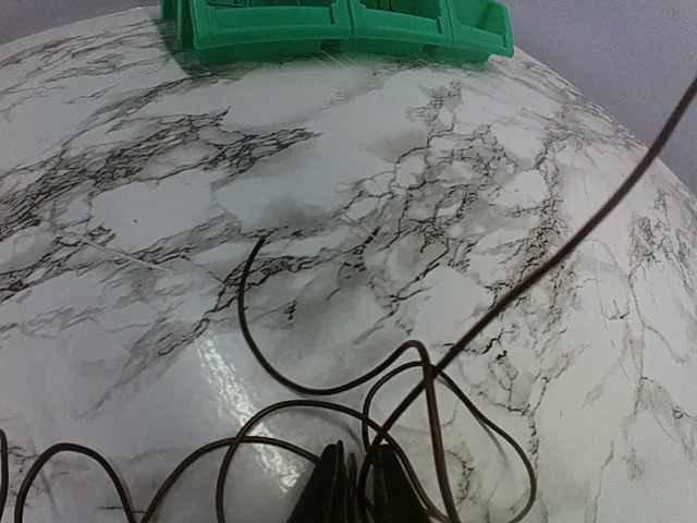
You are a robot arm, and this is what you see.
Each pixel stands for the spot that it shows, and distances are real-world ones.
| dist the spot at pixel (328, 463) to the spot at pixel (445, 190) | 15.6 cm |
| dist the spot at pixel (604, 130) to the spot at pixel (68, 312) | 56.1 cm |
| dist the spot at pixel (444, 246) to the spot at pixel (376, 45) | 21.9 cm |
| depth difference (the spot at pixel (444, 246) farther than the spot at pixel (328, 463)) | 8.8 cm |
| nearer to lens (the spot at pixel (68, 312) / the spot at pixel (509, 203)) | the spot at pixel (68, 312) |
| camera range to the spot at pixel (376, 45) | 28.2 cm |
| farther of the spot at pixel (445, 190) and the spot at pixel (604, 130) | the spot at pixel (604, 130) |
